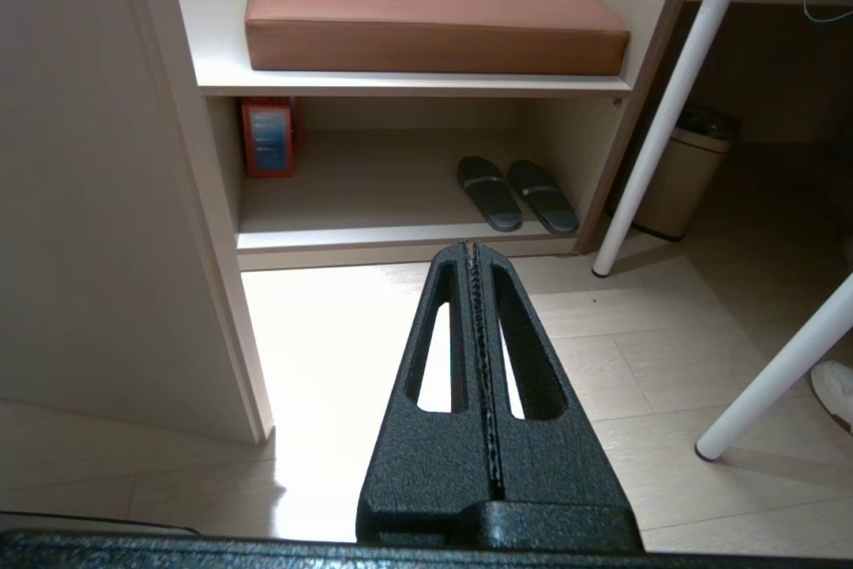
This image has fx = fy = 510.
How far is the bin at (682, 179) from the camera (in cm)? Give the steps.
Physical size ≈ 32.4 cm
Endpoints: (656, 235), (715, 111)
Size in pixels = √((715 - 656)² + (235 - 111)²) = 137 px
Depth = focal length × physical size / size in pixels = 510 × 32.4 / 137 = 120.6 cm
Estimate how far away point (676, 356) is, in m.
1.060
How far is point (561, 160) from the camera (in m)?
1.275
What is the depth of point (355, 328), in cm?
104.1
